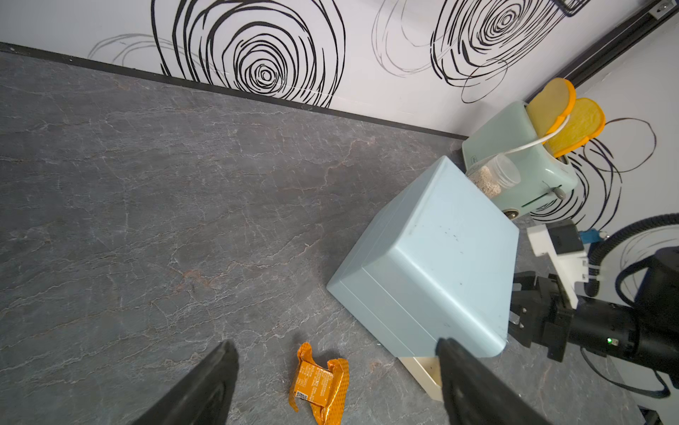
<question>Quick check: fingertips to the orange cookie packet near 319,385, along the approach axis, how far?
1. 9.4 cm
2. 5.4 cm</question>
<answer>1.</answer>
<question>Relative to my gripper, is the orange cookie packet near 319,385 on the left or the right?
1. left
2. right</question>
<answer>1.</answer>
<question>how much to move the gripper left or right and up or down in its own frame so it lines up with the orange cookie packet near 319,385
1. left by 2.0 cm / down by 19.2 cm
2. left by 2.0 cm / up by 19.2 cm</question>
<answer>1.</answer>
